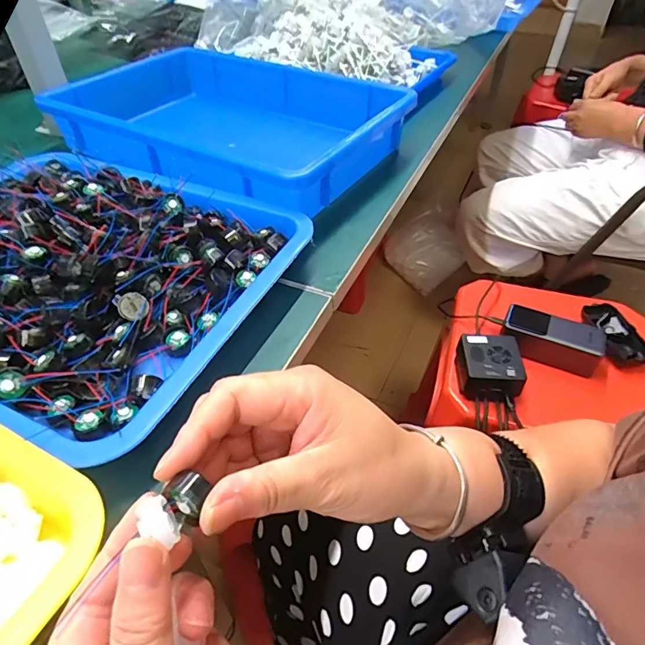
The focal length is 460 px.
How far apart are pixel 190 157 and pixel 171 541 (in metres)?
0.354

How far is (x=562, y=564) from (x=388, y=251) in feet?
4.600

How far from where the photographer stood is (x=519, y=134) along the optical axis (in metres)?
1.219

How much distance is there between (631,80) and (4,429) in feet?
4.218

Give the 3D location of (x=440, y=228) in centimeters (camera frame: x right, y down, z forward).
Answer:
(38.5, -30.8, 151.4)

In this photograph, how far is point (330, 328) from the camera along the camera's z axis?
134.6cm

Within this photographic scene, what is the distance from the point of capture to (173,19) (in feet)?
2.974

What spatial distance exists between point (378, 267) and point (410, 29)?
77.0cm

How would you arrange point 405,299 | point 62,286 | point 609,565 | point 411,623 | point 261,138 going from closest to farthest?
point 609,565 → point 62,286 → point 411,623 → point 261,138 → point 405,299

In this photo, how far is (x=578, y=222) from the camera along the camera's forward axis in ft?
3.055

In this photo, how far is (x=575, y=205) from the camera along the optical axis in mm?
929

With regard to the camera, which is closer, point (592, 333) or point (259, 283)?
point (259, 283)

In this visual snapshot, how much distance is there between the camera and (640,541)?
0.613 ft

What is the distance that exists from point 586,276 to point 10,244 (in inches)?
50.02

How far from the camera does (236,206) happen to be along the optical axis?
0.413 m

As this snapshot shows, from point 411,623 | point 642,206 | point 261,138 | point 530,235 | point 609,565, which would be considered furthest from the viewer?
point 530,235

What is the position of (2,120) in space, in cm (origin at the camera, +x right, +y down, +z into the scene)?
(-43.6, -27.5, 63.1)

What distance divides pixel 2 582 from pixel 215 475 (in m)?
0.106

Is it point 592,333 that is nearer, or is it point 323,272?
point 323,272

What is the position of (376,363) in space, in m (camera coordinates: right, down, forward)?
(0.151, 0.114, 1.289)

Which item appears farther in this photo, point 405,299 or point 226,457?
point 405,299

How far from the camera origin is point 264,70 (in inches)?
24.02

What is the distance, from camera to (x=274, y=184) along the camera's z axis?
0.398 metres
